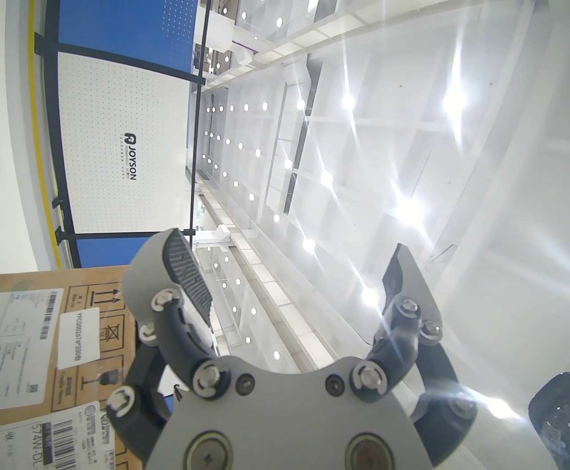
Which object lies further away from the lens, the spot at (257, 249) or the spot at (481, 265)?

spot at (257, 249)

Camera-to-spot at (465, 131) range in meters? Just the number.

2.89

How far is the spot at (66, 126) from me, looking through this camera in meters? Just the number.

1.53

